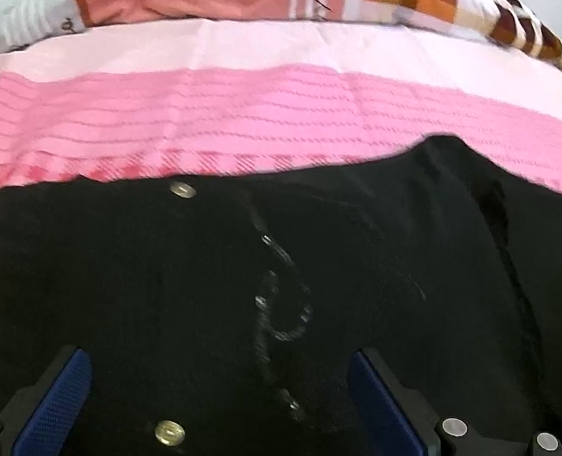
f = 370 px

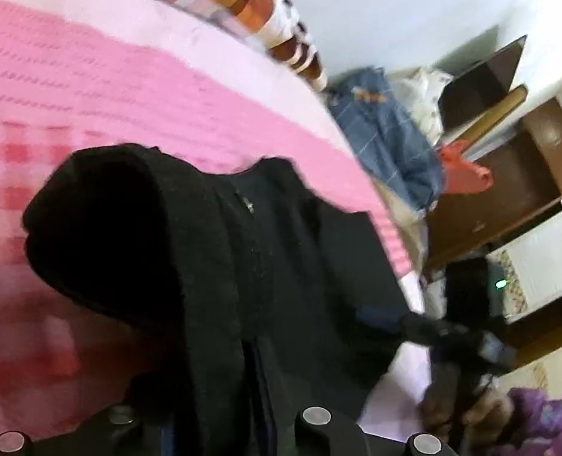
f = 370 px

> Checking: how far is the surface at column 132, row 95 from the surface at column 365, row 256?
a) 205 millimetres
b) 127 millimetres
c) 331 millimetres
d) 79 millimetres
c
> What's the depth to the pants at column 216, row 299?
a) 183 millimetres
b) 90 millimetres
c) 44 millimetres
b
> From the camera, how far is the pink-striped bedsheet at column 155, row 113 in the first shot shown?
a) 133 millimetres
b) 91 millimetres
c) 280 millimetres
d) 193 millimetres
c
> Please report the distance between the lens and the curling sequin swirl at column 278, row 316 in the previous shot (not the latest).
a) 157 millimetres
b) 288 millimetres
a
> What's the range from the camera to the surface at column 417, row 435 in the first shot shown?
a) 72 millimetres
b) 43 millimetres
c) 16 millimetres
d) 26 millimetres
a
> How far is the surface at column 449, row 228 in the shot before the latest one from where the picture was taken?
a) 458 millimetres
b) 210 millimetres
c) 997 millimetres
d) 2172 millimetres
b
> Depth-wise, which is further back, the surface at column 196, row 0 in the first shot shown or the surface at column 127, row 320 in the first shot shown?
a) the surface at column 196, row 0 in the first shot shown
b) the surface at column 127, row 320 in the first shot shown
a
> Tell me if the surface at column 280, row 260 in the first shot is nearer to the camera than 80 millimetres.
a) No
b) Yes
a
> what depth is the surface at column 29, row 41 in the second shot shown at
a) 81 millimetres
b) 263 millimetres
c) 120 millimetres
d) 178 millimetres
d
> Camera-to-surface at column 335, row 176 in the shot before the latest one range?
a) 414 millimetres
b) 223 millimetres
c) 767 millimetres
b
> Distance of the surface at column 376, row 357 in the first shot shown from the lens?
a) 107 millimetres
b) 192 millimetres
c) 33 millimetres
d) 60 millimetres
a
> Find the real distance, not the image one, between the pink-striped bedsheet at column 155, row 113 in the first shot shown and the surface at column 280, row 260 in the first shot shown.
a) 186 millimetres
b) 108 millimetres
a
